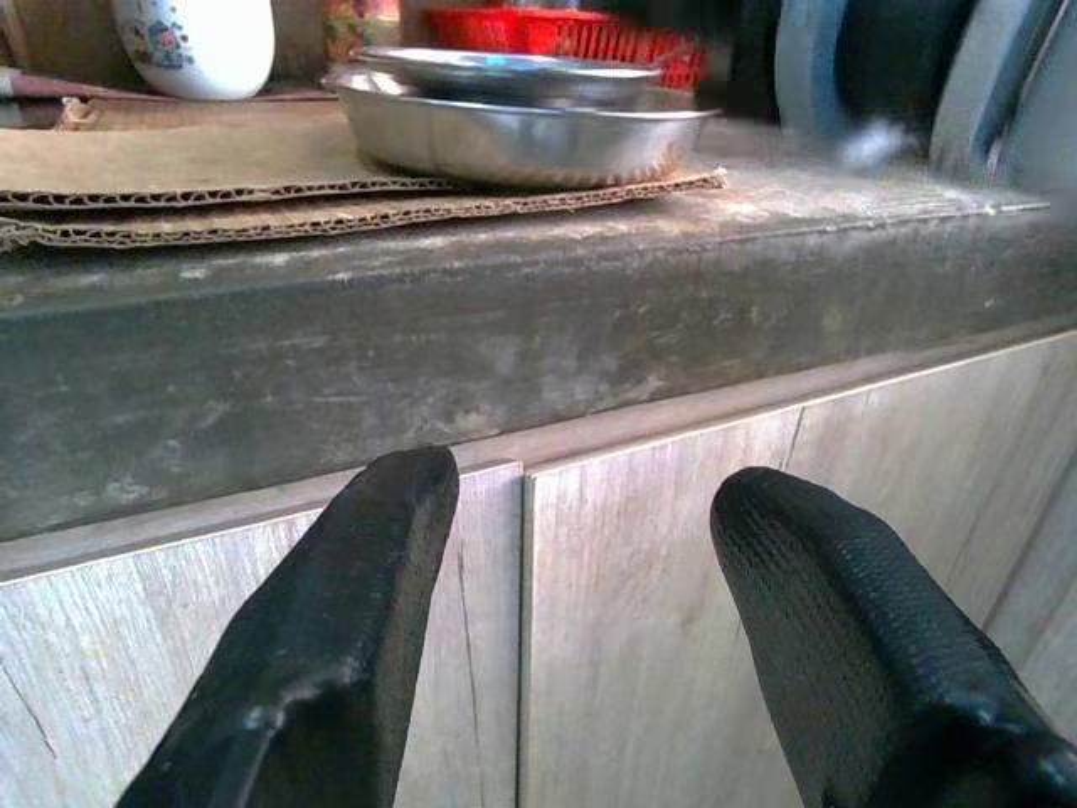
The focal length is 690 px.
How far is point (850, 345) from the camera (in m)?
0.337
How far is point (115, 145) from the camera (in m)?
0.291
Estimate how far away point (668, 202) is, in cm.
30.8
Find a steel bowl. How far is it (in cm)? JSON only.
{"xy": [522, 147], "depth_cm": 25.7}
